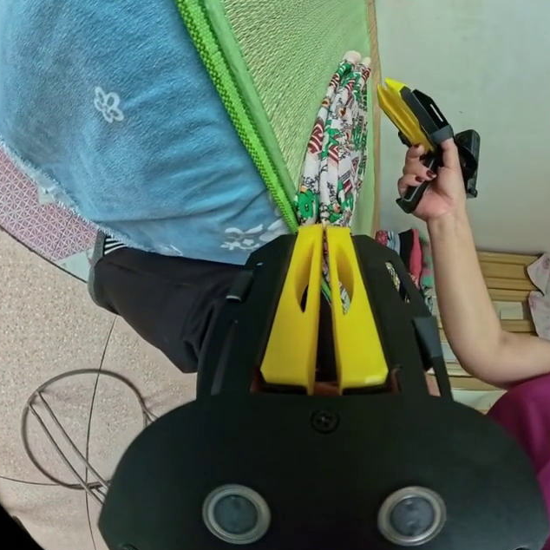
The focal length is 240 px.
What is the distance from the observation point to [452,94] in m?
0.890

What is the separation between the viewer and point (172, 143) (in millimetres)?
155

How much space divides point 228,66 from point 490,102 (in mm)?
1680

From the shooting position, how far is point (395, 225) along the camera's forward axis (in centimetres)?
223.7

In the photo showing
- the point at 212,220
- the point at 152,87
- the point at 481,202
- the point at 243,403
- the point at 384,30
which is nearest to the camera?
the point at 243,403

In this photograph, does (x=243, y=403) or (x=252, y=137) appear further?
(x=252, y=137)

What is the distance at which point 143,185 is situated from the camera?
0.198 m

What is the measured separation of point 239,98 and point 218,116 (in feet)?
0.064

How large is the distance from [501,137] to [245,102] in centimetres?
184.9

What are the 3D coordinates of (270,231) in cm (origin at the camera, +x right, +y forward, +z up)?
(-0.6, 27.4, 4.9)

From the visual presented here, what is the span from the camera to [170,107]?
5.10 inches

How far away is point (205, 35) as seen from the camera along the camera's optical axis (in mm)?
94

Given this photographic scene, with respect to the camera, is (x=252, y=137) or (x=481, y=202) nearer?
(x=252, y=137)

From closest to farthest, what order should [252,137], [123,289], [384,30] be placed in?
[252,137]
[123,289]
[384,30]

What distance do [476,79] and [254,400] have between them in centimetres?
168.2

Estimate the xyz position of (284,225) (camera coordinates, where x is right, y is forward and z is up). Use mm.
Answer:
(10, 274, 56)

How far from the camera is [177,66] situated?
0.349 feet

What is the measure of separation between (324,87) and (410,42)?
1173mm

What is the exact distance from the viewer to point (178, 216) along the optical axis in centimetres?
24.7

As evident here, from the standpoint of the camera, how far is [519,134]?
0.842 metres

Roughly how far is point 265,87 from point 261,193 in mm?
96

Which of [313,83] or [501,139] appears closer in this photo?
[313,83]

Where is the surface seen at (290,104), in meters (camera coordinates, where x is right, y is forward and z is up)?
(0.009, 0.205, 0.169)
